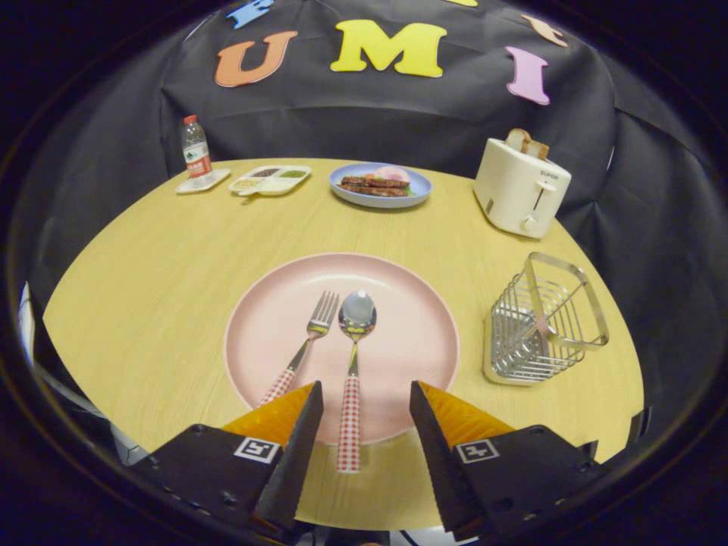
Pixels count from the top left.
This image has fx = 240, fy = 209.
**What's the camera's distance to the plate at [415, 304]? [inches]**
around 9.5 inches

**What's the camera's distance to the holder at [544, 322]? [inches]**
around 4.9 inches

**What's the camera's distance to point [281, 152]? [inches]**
around 27.0 inches

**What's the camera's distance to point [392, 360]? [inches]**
around 7.8 inches

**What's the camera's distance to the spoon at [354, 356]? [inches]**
around 7.8 inches

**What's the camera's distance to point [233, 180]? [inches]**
around 19.4 inches

